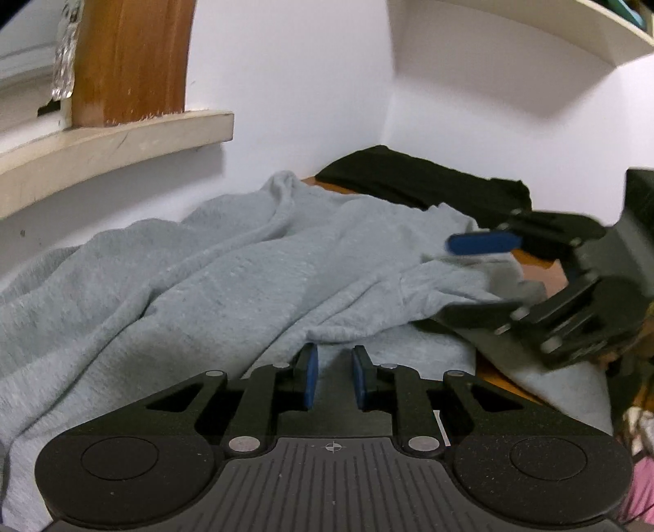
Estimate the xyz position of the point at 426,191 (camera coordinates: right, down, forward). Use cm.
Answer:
(14.8, -14.4, 48.7)

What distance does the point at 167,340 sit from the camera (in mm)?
139

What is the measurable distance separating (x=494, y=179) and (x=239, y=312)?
637 mm

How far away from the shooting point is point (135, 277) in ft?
0.58

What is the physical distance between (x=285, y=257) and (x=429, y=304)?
10.4 cm

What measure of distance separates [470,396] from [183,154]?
0.962 feet

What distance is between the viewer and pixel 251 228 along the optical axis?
0.875ft

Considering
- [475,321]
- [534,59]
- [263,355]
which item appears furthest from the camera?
[534,59]

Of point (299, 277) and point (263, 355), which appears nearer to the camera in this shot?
point (263, 355)

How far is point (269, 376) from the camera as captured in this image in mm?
94

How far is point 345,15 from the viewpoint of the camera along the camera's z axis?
355 millimetres

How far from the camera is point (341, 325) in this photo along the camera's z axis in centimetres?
17.5

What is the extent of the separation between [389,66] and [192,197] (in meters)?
0.53

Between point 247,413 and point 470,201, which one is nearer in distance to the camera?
point 247,413

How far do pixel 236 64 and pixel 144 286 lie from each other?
250mm

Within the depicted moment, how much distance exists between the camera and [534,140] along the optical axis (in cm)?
55.2

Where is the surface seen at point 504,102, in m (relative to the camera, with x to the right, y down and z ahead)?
(0.375, -0.396, 0.540)

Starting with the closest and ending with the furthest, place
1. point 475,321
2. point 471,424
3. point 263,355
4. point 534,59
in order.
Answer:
point 471,424 < point 263,355 < point 475,321 < point 534,59

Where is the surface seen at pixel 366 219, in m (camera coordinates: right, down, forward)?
(0.028, -0.057, 0.303)

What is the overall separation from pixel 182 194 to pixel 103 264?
118 mm

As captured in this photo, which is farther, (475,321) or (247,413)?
(475,321)

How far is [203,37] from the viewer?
0.667 feet

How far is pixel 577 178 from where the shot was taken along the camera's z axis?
537 mm
